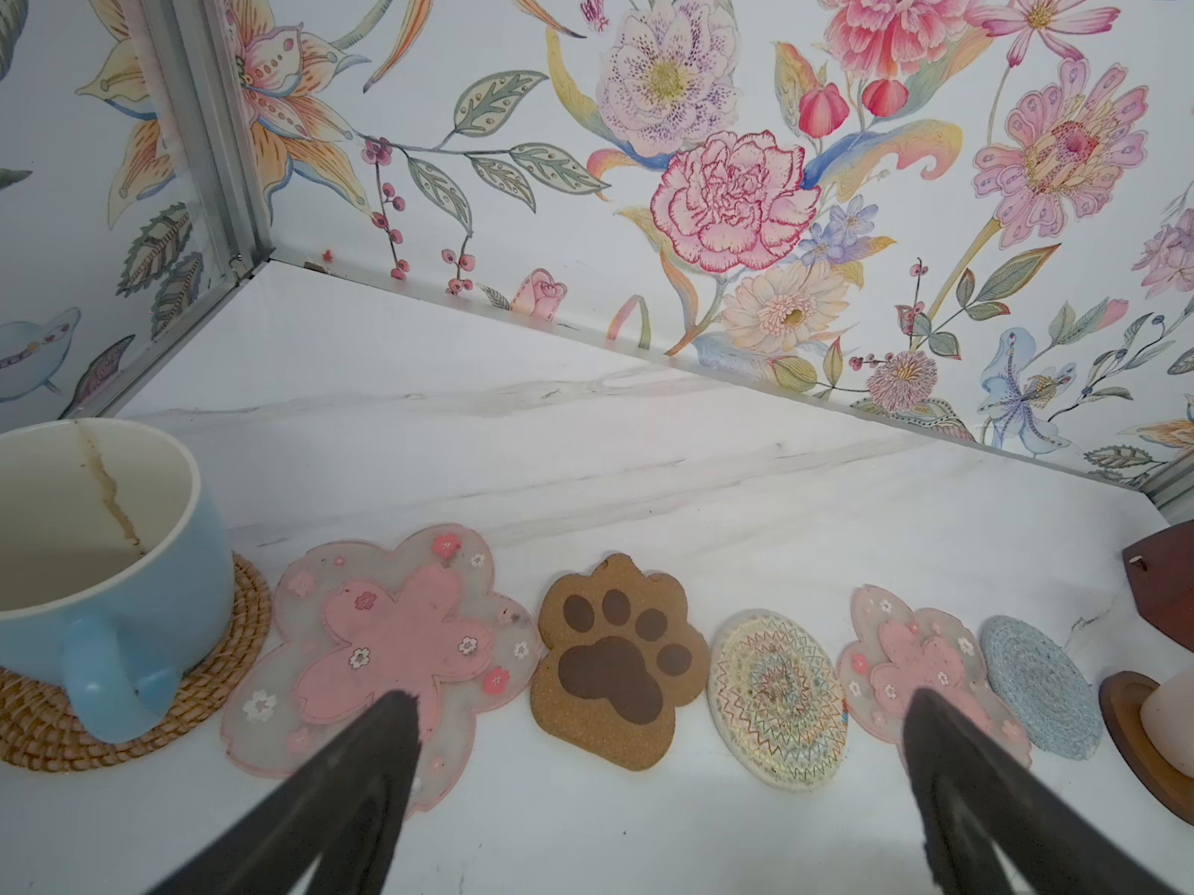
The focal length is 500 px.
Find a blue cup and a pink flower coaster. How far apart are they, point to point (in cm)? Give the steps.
Blue cup: pixel (139, 610), depth ≈ 19.0 cm
Pink flower coaster: pixel (402, 620), depth ≈ 30.1 cm
Offset in the image plane ≈ 6.0 cm
Depth offset = 30.1 - 19.0 = 11.1 cm
Total distance = √(offset in the image plane² + depth offset²) = √(6.0² + 11.1²) = 12.6 cm
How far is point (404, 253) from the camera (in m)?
0.513
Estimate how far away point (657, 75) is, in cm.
42.1
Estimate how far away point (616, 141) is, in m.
0.452
